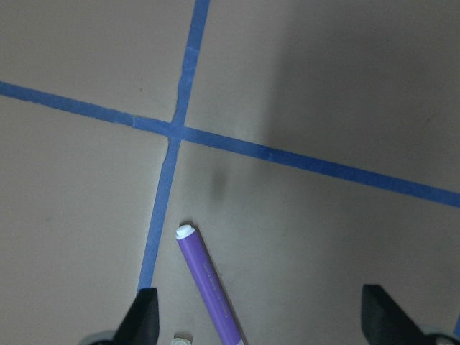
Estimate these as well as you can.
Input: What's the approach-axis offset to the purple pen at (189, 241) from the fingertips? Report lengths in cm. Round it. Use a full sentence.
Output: Depth-wise, along the approach, the purple pen at (189, 241) lies in front of the fingers by 8 centimeters.
